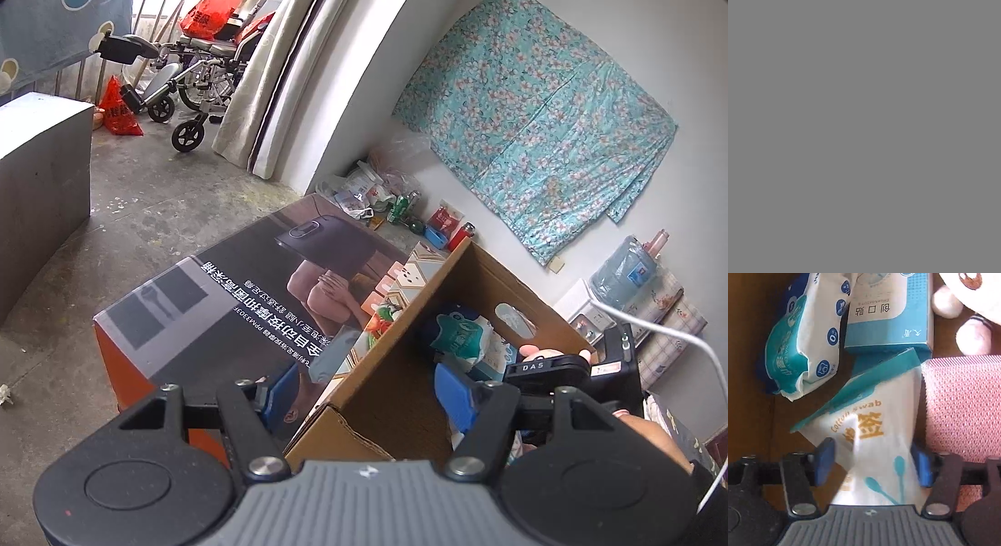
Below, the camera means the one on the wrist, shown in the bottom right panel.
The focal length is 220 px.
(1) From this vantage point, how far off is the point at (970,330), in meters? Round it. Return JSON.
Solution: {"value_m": 0.11}
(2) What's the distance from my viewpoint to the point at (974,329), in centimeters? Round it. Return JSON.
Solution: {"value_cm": 11}
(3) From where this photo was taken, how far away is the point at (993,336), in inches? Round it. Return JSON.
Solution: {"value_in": 5}
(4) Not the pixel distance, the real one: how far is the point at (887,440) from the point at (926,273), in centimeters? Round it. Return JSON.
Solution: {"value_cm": 11}
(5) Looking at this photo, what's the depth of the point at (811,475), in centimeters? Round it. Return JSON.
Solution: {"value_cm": 9}
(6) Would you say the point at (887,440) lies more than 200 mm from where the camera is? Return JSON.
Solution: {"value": false}
